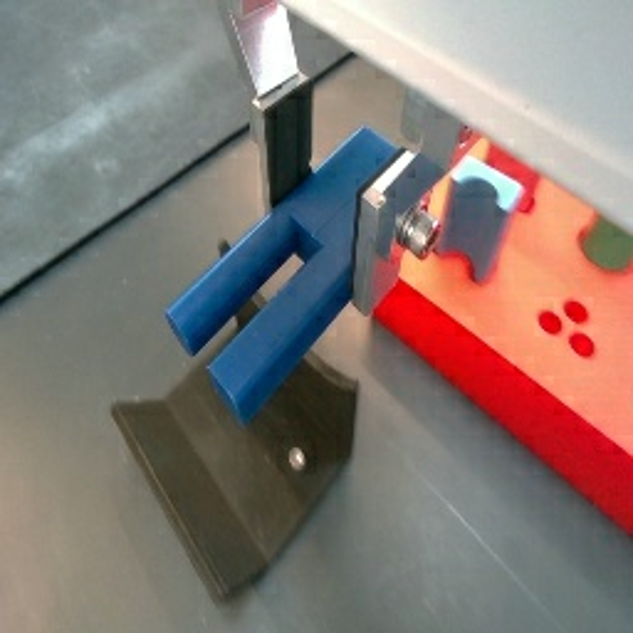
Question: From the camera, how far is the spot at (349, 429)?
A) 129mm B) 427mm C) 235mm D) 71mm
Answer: C

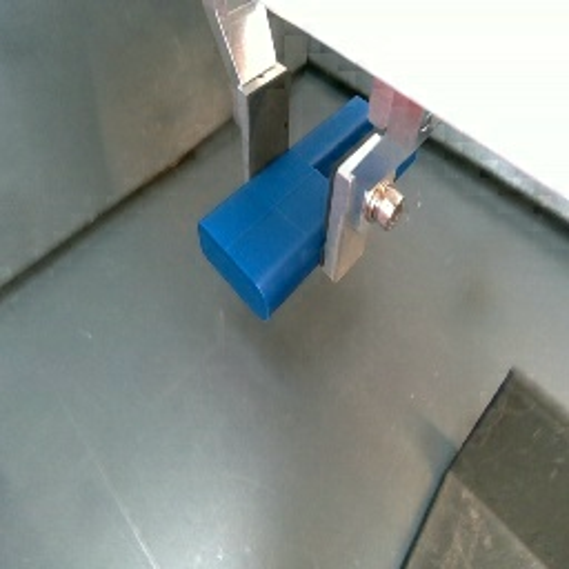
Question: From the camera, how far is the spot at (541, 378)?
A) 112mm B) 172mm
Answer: B

